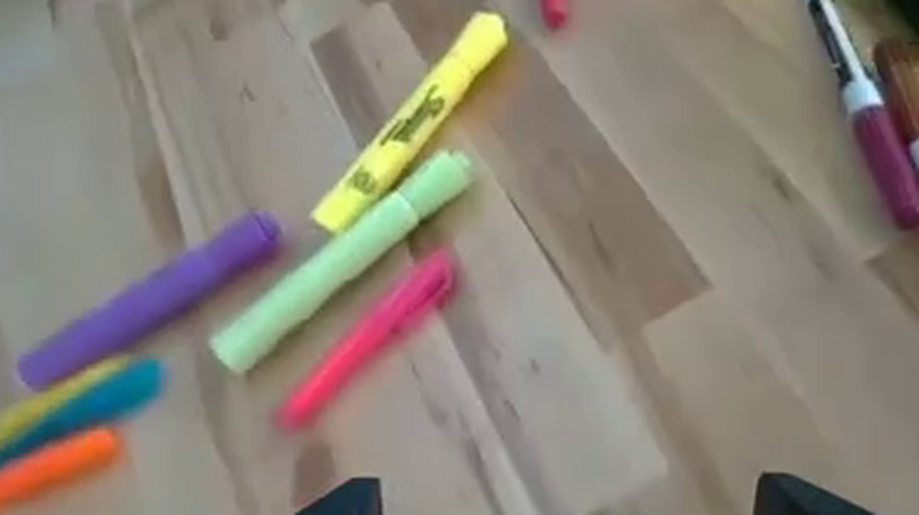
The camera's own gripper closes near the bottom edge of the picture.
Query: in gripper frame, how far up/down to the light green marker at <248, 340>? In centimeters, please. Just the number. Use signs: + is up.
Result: -4.0
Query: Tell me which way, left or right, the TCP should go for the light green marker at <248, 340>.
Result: left
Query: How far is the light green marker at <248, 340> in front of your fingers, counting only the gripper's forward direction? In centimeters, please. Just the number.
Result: 18.9
